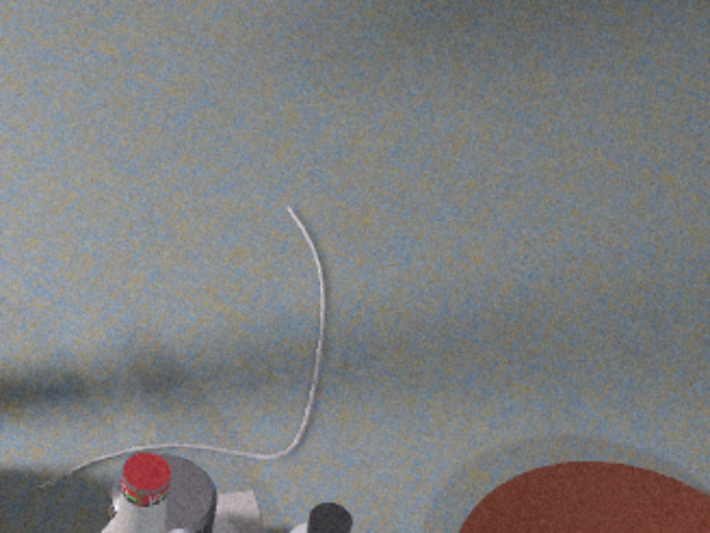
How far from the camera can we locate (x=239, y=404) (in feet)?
5.18

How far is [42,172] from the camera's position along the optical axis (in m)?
1.73

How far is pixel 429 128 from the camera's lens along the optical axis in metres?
1.85

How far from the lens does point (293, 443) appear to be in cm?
155.7
